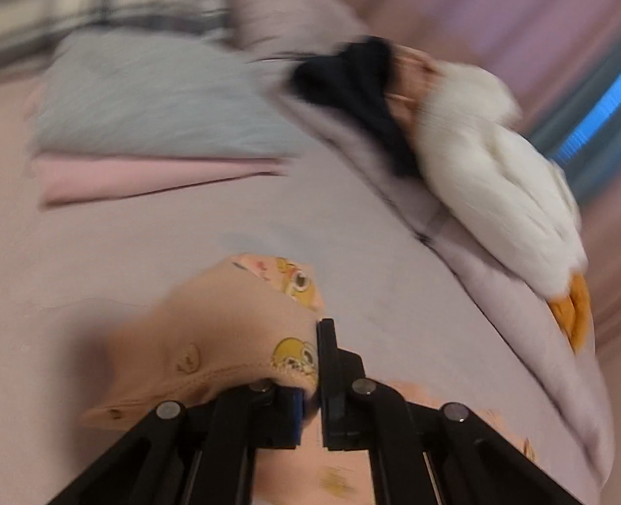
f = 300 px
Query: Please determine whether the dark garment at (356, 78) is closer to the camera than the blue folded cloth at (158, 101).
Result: No
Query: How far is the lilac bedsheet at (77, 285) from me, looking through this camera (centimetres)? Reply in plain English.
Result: The lilac bedsheet at (77, 285) lies at roughly 15.0 cm from the camera.
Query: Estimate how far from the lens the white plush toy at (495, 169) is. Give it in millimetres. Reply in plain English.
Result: The estimated depth of the white plush toy at (495, 169) from the camera is 324 mm.
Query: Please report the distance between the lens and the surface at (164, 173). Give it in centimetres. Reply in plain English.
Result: The surface at (164, 173) is at a depth of 21.4 cm.
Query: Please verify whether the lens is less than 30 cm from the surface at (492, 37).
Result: No
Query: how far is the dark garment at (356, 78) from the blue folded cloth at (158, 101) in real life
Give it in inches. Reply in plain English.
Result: distance from the blue folded cloth at (158, 101) to the dark garment at (356, 78) is roughly 11.6 in
